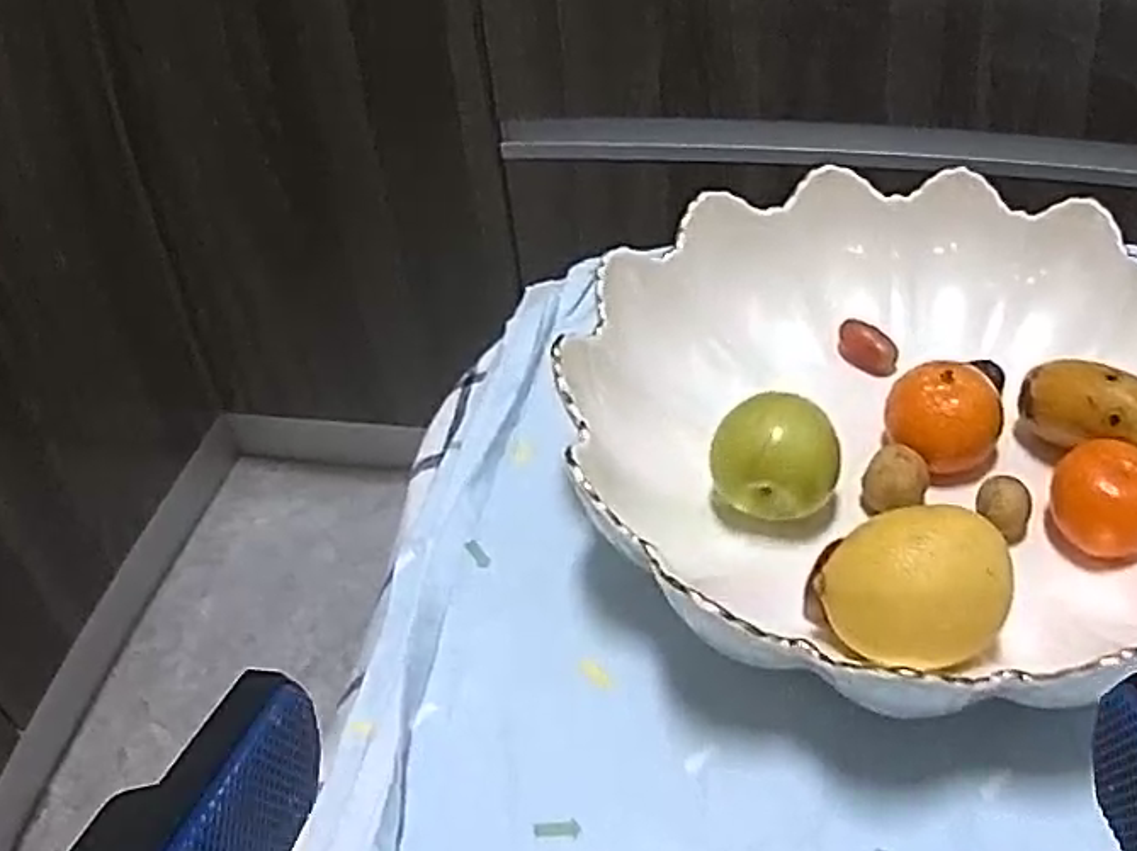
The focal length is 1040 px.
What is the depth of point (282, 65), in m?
0.803
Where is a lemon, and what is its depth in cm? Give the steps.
Pixel: (920, 578)
Edge pixels: (821, 601), (1011, 577)
Apparent size = √((1011 − 821)² + (601 − 577)²) = 192 px
Physical size ≈ 6.2 cm
Depth = focal length × physical size ÷ apparent size = 1040 × 6.2 ÷ 192 = 33.6 cm
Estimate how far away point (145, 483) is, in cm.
95.0
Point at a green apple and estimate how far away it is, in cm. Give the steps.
Pixel: (779, 447)
Edge pixels: (709, 456), (840, 456)
Apparent size = 840 − 709 = 131 px
Physical size ≈ 4.7 cm
Depth = focal length × physical size ÷ apparent size = 1040 × 4.7 ÷ 131 = 37.3 cm
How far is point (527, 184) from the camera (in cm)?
85.3
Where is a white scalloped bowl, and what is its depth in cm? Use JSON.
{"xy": [740, 309], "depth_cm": 45.9}
